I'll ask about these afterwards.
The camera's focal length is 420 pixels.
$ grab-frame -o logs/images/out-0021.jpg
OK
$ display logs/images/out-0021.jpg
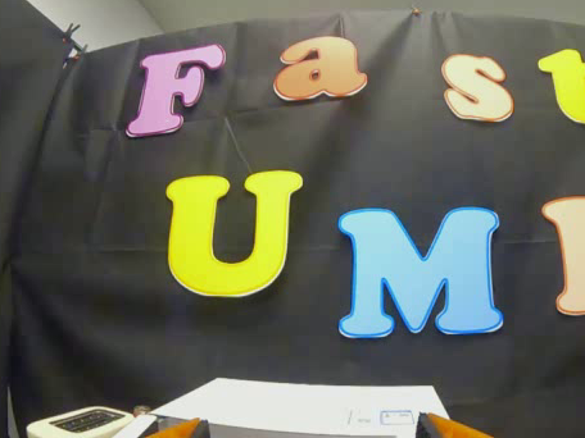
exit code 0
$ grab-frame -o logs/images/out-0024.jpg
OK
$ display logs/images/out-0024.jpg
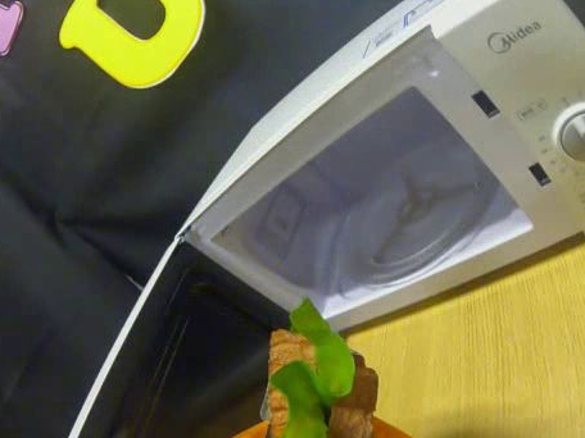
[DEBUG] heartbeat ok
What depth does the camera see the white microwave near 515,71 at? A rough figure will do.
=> around 20 centimetres
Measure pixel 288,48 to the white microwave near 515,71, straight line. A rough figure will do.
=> around 46 centimetres
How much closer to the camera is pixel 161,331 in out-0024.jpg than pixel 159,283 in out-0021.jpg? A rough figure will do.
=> 59 centimetres
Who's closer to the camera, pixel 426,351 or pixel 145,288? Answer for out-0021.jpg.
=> pixel 426,351
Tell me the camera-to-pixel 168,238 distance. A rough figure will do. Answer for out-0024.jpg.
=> around 89 centimetres
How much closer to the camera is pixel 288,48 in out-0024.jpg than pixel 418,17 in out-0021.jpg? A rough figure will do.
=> 42 centimetres
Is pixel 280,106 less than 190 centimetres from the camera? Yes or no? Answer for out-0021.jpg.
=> yes
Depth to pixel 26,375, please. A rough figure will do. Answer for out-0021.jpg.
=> around 81 centimetres
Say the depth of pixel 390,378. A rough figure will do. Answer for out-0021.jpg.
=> around 74 centimetres
